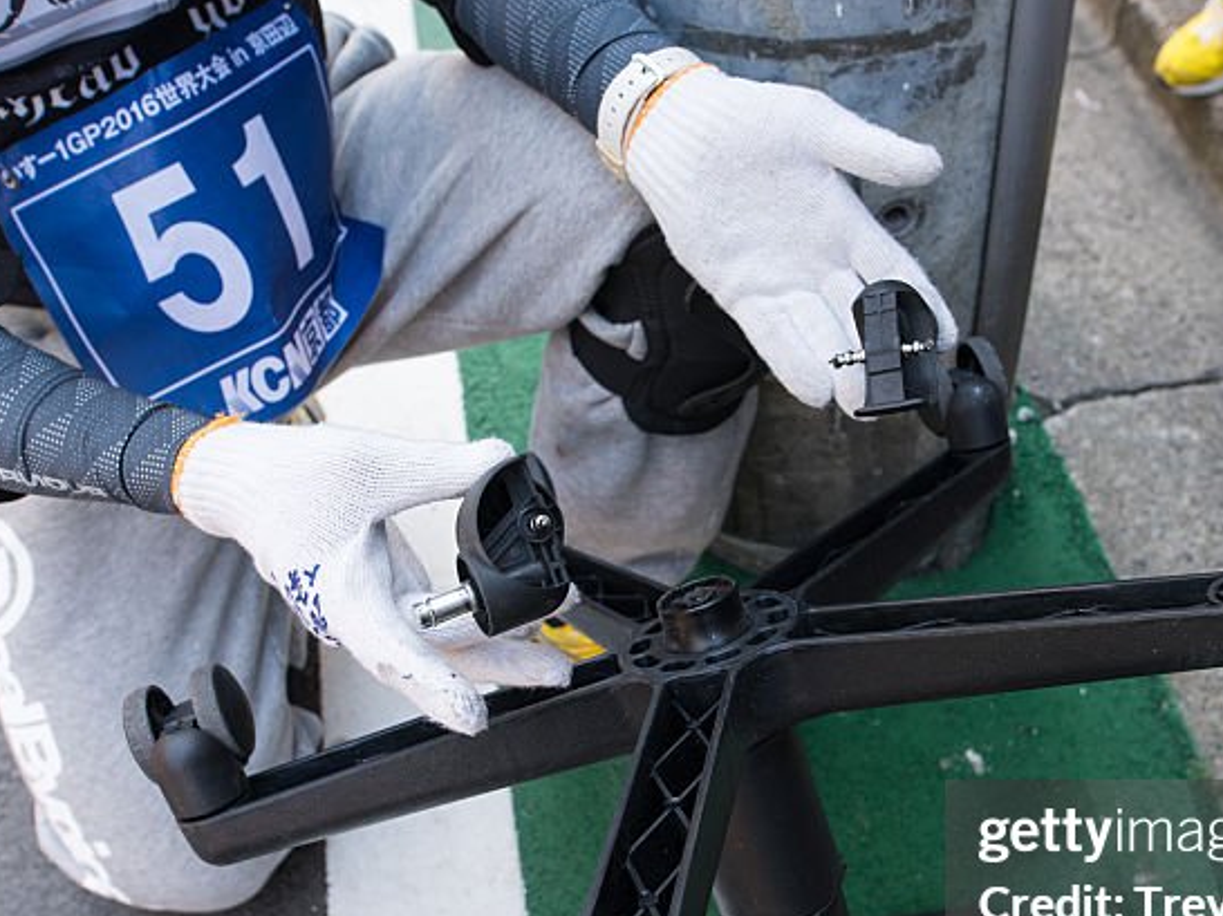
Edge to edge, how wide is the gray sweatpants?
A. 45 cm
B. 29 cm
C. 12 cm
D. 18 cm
A
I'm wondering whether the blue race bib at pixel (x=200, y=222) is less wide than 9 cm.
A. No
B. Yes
A
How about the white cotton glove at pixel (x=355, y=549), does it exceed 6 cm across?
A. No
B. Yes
B
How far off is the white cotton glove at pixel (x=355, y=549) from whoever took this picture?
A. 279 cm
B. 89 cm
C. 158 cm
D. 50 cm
B
